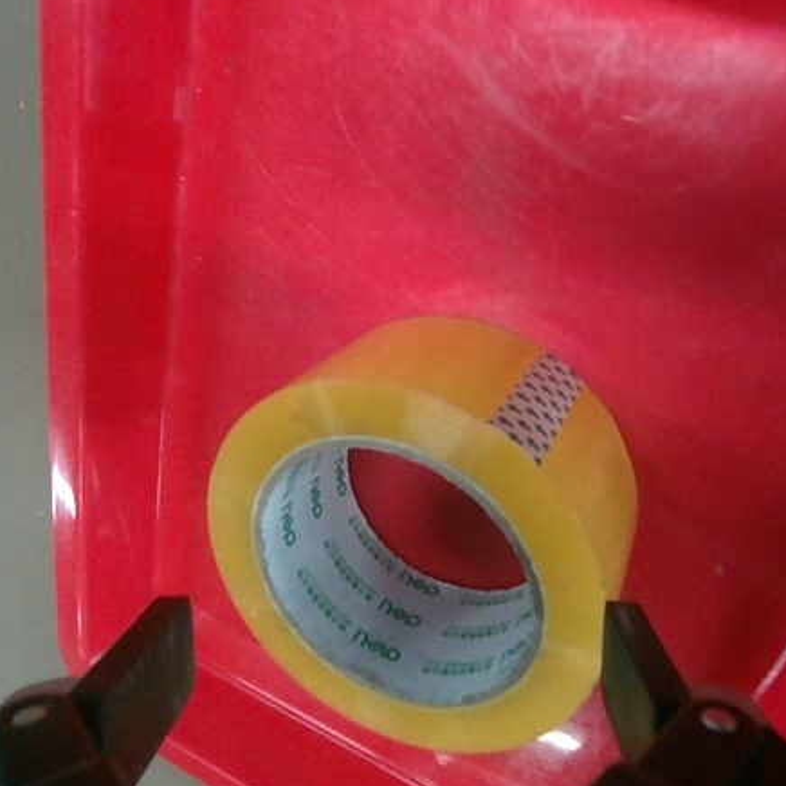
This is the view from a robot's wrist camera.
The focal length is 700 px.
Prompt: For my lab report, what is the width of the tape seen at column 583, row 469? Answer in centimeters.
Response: Probably around 10.8 centimeters.

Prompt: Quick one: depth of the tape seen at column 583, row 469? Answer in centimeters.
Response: Somewhere near 16.5 centimeters.

